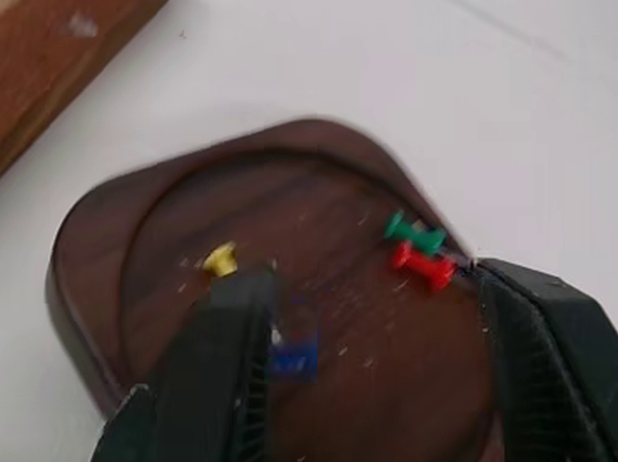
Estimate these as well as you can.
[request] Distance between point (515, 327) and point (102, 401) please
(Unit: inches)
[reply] That's roughly 2.8 inches.
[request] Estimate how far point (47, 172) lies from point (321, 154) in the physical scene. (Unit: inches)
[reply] That's roughly 2.5 inches.
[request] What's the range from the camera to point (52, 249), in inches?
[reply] Point (52, 249) sits about 5.1 inches away.
